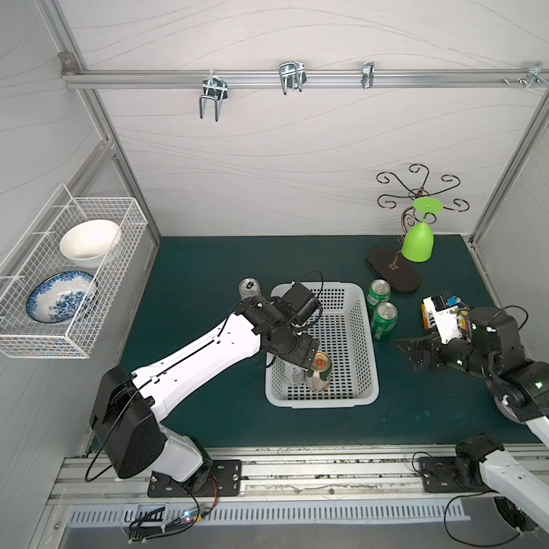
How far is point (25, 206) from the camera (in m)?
0.682
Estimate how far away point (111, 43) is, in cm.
79.5
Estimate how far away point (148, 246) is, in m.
1.235
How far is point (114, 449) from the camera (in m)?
0.428
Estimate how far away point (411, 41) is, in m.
0.791
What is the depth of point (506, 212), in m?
1.127
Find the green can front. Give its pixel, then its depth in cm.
(385, 314), 91.0 cm
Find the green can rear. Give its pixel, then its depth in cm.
(379, 291), 96.2 cm
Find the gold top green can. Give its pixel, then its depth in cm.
(321, 367), 80.7 cm
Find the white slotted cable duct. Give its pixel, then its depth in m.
(146, 511), 0.731 m
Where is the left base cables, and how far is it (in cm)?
(151, 526), 71.1 cm
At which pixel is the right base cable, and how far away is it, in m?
(444, 517), 0.677 m
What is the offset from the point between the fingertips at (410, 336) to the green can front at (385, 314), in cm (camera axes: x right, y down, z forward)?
-1.0, -2.3, 18.1
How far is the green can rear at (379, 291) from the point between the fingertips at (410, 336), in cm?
24.8
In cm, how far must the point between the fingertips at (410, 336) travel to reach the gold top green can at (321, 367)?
22.5
